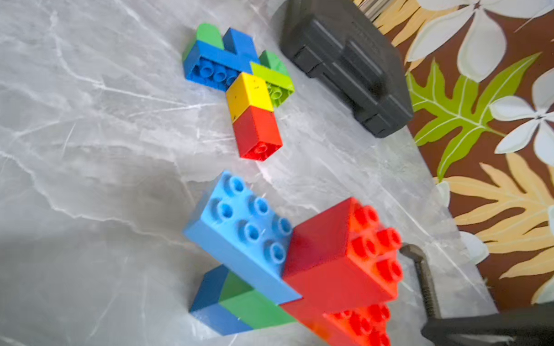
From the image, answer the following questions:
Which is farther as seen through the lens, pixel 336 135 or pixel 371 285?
pixel 336 135

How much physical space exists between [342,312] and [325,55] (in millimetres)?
367

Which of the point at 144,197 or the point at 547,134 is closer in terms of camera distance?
the point at 144,197

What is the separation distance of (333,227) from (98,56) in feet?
0.760

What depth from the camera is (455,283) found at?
513 mm

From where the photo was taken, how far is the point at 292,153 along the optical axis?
373 millimetres

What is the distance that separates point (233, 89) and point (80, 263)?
0.711ft

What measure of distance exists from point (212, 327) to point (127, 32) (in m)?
0.253

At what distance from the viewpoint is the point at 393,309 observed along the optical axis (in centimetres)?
36.8

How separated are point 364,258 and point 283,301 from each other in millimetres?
50

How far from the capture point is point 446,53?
2.318ft

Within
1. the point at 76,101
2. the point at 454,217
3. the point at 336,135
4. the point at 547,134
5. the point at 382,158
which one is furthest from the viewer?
the point at 454,217

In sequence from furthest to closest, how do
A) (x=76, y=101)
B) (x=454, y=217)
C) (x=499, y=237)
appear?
(x=454, y=217) → (x=499, y=237) → (x=76, y=101)

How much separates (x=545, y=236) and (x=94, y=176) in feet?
2.319

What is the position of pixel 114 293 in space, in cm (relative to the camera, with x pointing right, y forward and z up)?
(-10.1, 17.4, -7.0)

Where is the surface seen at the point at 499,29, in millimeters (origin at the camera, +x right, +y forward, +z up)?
(401, 646, 242)

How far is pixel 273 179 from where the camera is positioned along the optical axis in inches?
12.88

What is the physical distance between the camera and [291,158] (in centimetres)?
36.5

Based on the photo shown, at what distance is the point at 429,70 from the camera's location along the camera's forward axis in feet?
2.388

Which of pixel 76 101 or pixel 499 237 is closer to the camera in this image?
pixel 76 101

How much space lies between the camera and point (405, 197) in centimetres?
53.1

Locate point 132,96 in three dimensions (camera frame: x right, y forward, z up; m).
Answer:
(-0.123, 0.251, 0.060)

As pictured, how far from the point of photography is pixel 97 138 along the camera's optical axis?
21.2cm
